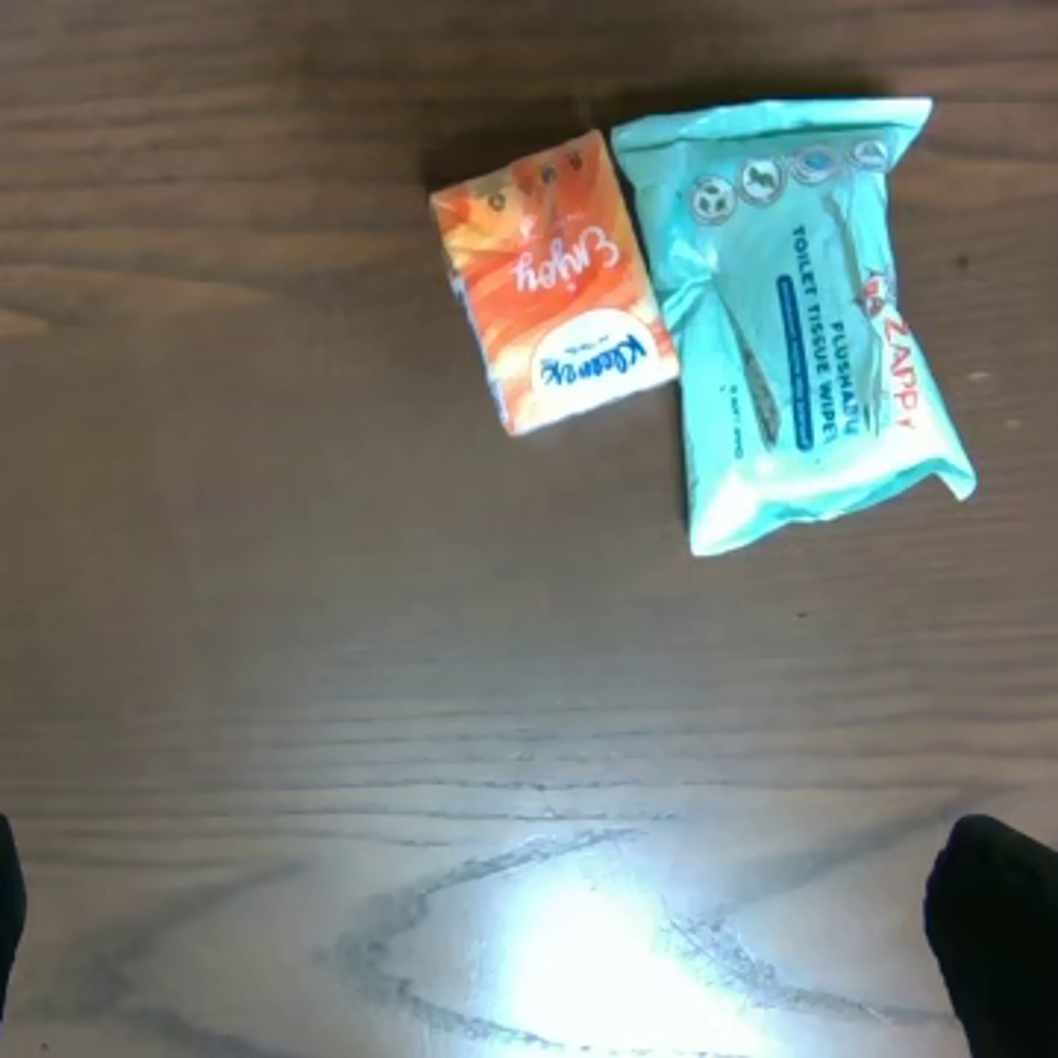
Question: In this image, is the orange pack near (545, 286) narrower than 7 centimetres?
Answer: Yes

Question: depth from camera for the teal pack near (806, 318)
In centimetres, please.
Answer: 25.7 centimetres

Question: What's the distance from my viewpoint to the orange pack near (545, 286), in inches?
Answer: 10.7 inches

